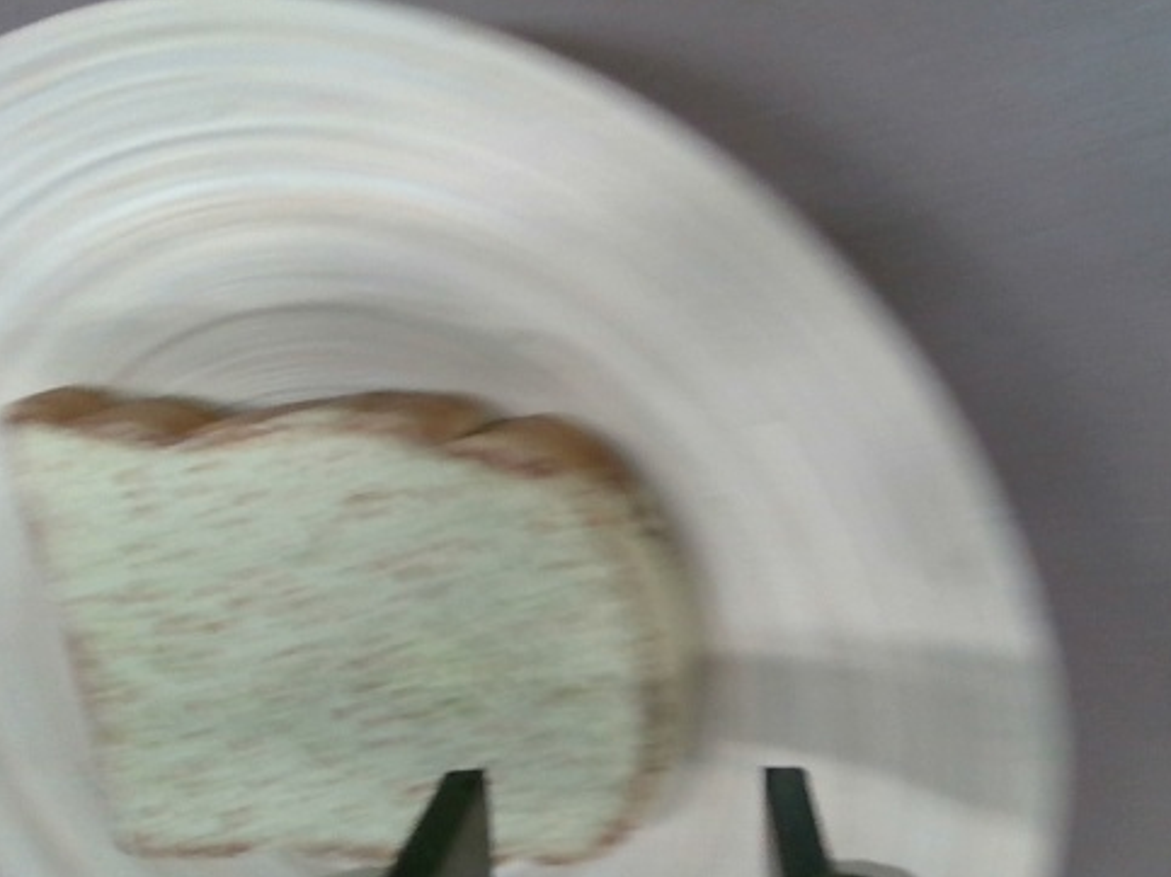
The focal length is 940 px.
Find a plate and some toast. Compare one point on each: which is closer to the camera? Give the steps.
Plate: pixel (876, 497), depth ≈ 17.7 cm
Toast: pixel (340, 614), depth ≈ 19.8 cm
Compare the depths: 17.7 < 19.8
Answer: plate
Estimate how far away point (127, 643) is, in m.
0.211
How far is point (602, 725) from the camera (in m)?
0.198
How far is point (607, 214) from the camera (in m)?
0.171
